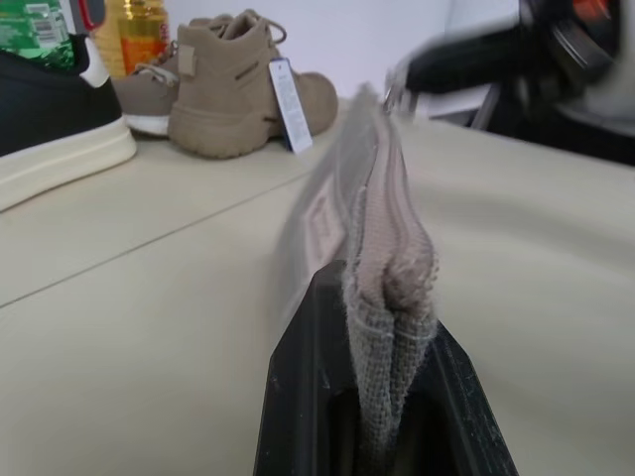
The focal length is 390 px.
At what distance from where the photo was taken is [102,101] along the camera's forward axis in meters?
0.347

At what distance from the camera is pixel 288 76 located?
43.7cm

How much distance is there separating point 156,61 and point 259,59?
0.526ft

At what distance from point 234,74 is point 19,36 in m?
0.168

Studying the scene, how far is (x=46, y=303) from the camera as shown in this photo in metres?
0.212

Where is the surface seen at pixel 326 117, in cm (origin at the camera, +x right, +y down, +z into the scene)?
(1.3, -15.9, 50.8)

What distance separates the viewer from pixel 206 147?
0.389 meters

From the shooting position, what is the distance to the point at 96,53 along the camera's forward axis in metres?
0.347

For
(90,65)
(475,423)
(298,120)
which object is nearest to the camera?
(475,423)

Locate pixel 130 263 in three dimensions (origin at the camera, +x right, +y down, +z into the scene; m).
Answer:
(-0.119, 0.015, 0.250)

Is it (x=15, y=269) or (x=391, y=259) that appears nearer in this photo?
(x=391, y=259)

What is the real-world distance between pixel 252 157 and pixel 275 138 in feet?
0.211

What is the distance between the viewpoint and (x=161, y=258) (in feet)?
0.841

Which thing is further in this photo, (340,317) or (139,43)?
(139,43)

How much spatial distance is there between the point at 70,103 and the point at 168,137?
0.122 metres

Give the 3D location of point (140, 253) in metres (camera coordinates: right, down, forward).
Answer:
(-0.117, 0.009, 0.259)

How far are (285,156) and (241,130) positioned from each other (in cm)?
5.7

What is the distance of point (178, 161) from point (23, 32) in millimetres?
153

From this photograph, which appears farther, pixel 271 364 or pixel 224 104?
pixel 224 104

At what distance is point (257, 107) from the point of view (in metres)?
0.406

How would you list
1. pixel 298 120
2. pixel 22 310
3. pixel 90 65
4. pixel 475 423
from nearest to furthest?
pixel 475 423 < pixel 22 310 < pixel 90 65 < pixel 298 120

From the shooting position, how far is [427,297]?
0.188 ft

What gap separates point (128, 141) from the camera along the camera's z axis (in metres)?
0.383
